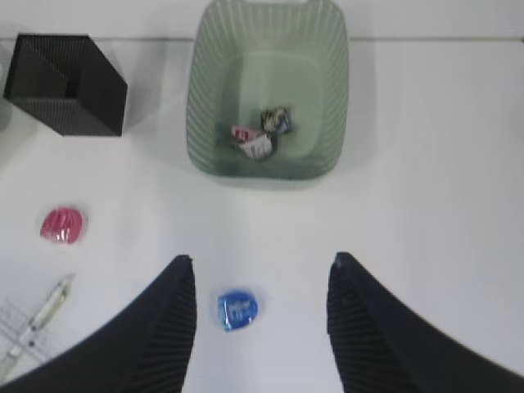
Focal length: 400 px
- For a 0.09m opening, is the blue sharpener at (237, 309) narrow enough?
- yes
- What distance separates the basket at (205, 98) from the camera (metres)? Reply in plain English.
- 0.448m, roughly.
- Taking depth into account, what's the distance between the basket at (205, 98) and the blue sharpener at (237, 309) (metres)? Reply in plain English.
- Close to 0.229m.
